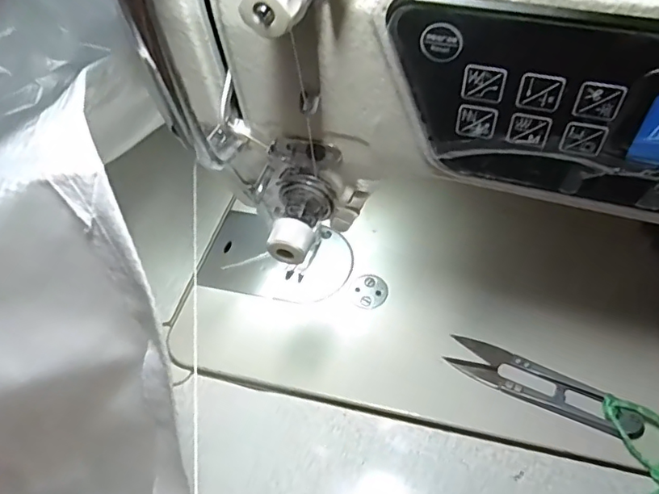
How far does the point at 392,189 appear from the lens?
0.38 m

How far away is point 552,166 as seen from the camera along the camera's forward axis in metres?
0.17

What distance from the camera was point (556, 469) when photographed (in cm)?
26.2

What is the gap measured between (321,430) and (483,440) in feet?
0.28

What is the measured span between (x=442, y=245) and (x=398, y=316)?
60mm

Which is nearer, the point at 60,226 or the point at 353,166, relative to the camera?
the point at 60,226

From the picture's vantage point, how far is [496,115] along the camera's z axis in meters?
0.16

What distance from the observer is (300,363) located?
305 millimetres

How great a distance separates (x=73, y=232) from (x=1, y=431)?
9.5cm

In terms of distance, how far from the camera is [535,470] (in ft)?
0.86

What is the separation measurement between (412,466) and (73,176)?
0.681ft

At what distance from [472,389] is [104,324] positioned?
19.2cm

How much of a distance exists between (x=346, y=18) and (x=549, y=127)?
68 millimetres

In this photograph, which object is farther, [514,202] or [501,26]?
[514,202]

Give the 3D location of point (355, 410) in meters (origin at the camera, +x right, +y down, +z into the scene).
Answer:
(0.015, 0.089, 0.290)

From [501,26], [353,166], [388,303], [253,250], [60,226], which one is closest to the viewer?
[501,26]

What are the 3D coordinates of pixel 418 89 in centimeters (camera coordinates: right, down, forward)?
(2.7, -4.8, 16.1)

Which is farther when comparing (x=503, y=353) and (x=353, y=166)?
(x=503, y=353)

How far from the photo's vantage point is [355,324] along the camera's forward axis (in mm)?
321

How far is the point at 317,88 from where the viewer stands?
0.593ft

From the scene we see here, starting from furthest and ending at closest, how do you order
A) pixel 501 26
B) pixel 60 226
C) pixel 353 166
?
pixel 353 166 > pixel 60 226 > pixel 501 26

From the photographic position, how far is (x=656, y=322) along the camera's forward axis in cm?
30.0

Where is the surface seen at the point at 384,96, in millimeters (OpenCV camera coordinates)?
(18, -49, 174)
